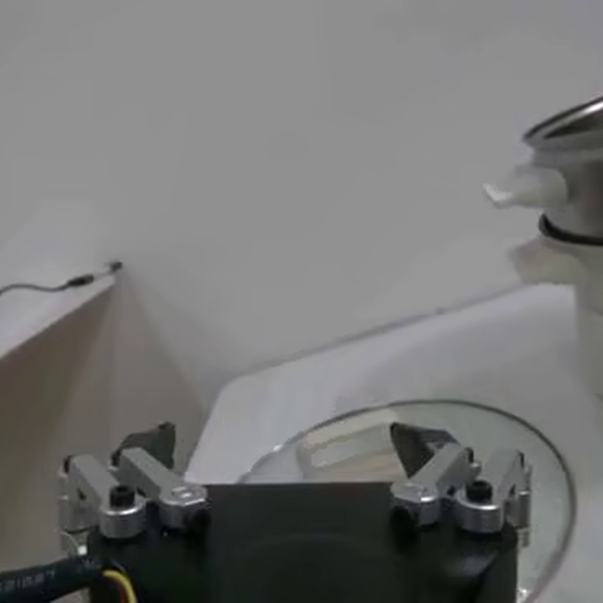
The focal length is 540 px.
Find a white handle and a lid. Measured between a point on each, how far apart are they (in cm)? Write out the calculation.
White handle: at (533, 187), depth ≈ 36.4 cm
Lid: at (343, 451), depth ≈ 42.5 cm
Difference across the image ≈ 22.8 cm
Depth difference = 42.5 − 36.4 = 6.1 cm
Straight-line distance = √(difference across the image² + depth difference²) = √(22.8² + 6.1²) = 23.6 cm
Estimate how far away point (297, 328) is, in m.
0.772
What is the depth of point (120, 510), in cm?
15.5
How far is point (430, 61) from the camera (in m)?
0.655
